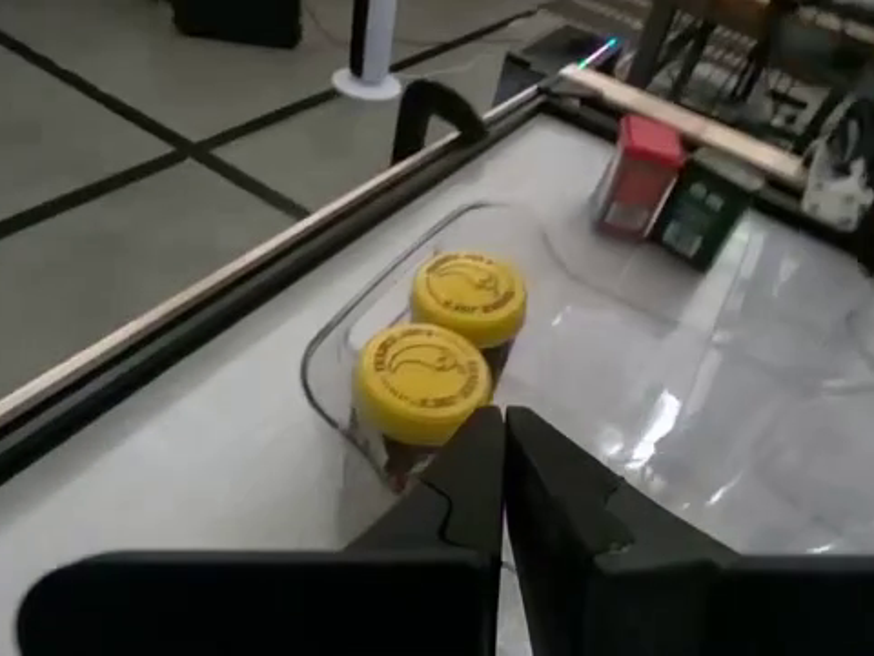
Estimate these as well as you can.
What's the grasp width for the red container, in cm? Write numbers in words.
Five centimetres.
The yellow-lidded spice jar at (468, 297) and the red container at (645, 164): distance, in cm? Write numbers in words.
Twenty-eight centimetres.
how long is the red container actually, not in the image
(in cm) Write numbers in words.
Nine centimetres.
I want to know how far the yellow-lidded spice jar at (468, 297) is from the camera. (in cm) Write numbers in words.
Twenty-four centimetres.
